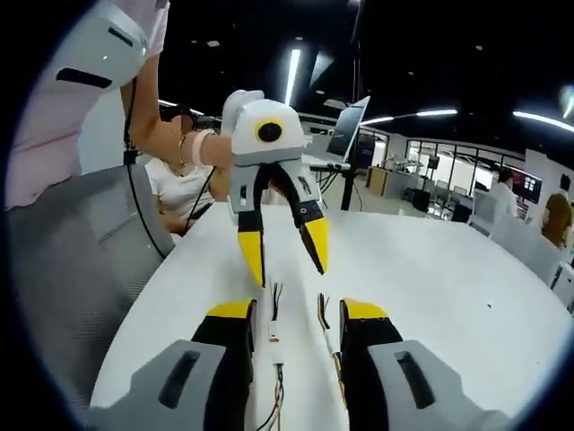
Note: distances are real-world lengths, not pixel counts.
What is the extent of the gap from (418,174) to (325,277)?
17.593 ft

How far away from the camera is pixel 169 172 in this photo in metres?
0.698

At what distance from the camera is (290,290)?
253 millimetres

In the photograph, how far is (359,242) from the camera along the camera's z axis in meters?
0.416

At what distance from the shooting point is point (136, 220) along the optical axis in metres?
0.230

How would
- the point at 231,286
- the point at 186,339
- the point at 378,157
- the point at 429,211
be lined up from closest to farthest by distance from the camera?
the point at 186,339 → the point at 231,286 → the point at 429,211 → the point at 378,157

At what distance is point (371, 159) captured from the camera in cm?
503.9

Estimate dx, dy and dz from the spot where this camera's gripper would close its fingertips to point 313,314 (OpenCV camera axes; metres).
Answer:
(0.014, 0.064, 0.087)

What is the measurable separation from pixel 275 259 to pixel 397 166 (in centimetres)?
524.2

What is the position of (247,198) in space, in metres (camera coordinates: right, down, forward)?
(-0.045, -0.020, 0.185)

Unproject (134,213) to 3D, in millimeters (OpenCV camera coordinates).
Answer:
(-257, -9, 226)

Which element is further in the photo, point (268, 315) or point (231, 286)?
point (231, 286)

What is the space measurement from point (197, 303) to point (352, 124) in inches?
25.57

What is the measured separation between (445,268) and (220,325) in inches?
18.40

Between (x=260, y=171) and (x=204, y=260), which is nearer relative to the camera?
(x=260, y=171)

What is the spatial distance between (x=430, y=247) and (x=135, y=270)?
652 mm

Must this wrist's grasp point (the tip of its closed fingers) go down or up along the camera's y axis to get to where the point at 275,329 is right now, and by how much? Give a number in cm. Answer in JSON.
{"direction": "down", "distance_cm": 6.8}

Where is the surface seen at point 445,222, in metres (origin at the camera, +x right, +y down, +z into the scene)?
(0.715, 0.015, 0.687)

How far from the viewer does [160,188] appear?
669 mm

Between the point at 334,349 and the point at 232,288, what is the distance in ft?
0.506

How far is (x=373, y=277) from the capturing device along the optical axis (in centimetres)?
29.4

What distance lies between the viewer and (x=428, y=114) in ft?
10.260

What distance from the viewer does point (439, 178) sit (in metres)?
4.231

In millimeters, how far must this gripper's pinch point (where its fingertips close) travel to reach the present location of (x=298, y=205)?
91

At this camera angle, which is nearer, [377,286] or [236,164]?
[236,164]

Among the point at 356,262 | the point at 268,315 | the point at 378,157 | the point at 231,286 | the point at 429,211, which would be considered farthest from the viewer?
the point at 378,157

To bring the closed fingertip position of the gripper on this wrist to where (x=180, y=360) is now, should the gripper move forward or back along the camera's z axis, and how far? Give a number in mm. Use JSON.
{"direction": "back", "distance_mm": 83}
